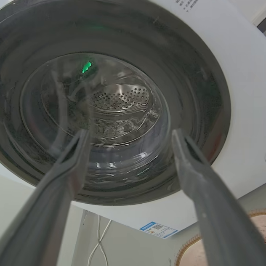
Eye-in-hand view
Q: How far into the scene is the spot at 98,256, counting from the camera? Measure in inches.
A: About 47.9 in.
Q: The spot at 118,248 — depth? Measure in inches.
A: About 43.1 in.
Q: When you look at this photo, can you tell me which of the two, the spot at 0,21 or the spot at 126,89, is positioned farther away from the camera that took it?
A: The spot at 126,89.
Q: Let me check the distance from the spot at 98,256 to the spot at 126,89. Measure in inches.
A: About 44.6 in.
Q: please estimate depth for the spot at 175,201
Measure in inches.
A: About 24.8 in.
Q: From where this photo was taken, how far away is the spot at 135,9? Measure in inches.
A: About 10.6 in.
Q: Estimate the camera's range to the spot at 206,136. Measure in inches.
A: About 16.5 in.
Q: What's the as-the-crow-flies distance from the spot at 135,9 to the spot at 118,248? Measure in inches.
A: About 44.2 in.
